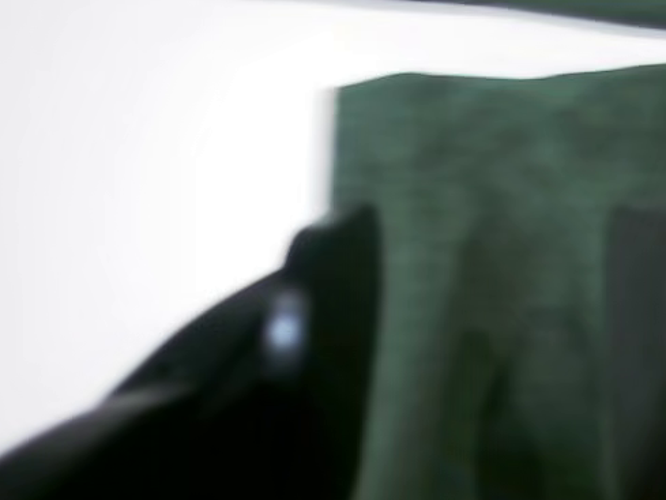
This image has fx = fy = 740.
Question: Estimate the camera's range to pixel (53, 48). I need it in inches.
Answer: 7.3 inches from the camera.

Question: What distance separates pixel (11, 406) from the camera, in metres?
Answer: Its depth is about 0.172 metres.

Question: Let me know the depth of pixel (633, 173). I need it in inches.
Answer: It's about 5.6 inches away.

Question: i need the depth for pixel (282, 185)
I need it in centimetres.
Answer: Maybe 16.5 centimetres.

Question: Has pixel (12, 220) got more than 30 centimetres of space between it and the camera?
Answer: No

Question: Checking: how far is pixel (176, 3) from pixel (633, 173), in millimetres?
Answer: About 107 millimetres, straight-line.

